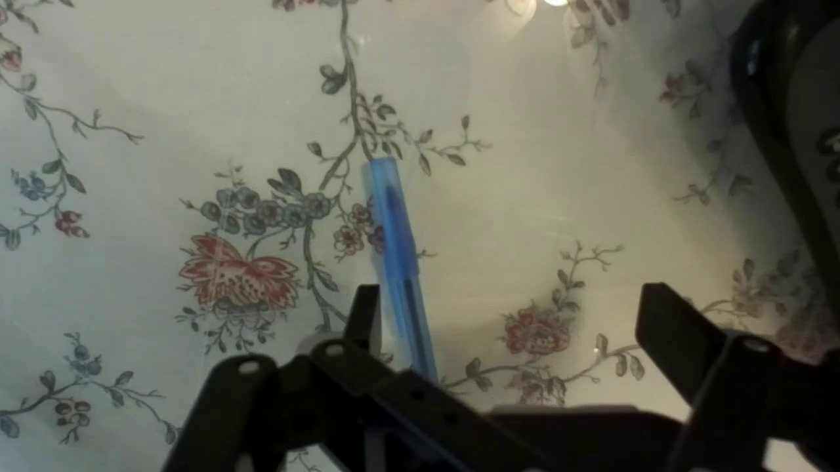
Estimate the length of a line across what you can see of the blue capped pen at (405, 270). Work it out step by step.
Actual size ~ 1.2 cm
Edge pixels: (385, 274), (418, 269)
Size in pixels = sqrt((418 - 385)**2 + (274 - 269)**2) = 33 px
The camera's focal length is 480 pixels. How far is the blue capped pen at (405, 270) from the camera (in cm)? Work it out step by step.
Depth = focal length * actual size / size in pixels = 480 * 1.2 / 33 = 17.5 cm
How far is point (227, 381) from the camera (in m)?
0.102
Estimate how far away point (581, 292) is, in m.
0.185
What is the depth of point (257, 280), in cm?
16.7
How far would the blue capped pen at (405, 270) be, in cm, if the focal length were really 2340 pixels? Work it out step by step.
Depth = focal length * actual size / size in pixels = 2340 * 1.2 / 33 = 85.1 cm
